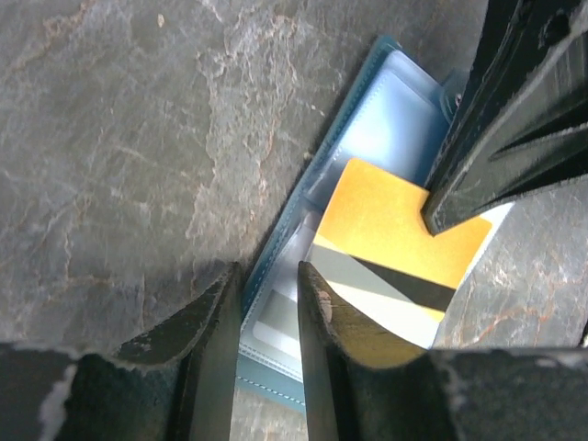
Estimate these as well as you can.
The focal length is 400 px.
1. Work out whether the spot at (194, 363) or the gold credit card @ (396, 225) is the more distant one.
gold credit card @ (396, 225)
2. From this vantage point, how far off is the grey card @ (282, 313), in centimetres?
15.4
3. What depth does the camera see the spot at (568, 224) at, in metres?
0.255
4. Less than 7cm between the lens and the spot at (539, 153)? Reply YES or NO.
NO
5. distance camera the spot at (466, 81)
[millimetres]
195
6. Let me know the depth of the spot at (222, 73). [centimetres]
14.9
